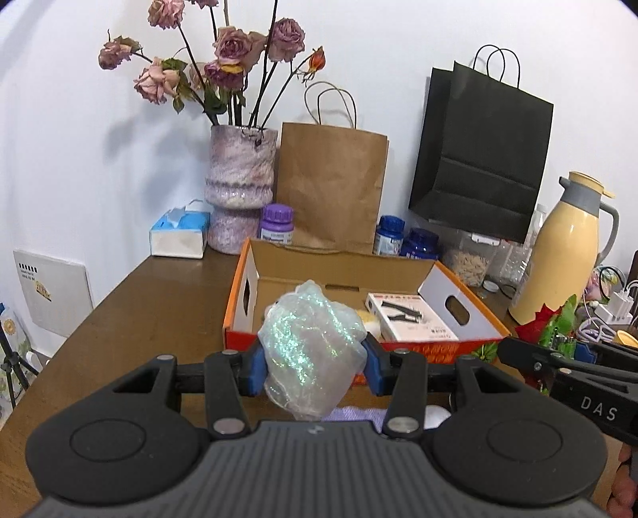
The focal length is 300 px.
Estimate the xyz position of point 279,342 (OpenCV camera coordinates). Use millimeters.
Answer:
(-16, 33, 125)

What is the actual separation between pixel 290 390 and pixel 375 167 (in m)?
0.50

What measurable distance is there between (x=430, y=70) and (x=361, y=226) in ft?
1.26

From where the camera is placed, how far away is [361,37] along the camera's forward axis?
47.7 cm

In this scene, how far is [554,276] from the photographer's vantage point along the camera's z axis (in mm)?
404

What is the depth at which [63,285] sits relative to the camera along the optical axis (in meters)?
0.69

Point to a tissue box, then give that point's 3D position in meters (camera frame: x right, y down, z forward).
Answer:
(179, 235), at (-0.244, -0.053, 0.488)

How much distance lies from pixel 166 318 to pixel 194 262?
17.2 centimetres

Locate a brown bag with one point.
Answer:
(330,187)

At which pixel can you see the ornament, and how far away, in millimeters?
[546, 323], 147 millimeters

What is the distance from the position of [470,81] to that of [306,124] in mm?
334

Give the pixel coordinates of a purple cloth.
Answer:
[354, 414]

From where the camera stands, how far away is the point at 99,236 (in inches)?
25.45

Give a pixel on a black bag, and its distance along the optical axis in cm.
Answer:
(483, 159), 48.5 cm

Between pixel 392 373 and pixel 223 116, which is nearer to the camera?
pixel 392 373

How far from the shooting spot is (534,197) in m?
0.50

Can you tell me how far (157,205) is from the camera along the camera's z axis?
62.4 cm

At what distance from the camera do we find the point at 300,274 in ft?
1.58

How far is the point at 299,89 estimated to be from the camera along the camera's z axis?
0.53 meters

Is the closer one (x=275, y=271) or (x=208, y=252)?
(x=275, y=271)

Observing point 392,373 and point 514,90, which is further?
point 514,90

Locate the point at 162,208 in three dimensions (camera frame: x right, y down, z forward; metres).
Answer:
(-0.364, -0.135, 0.628)
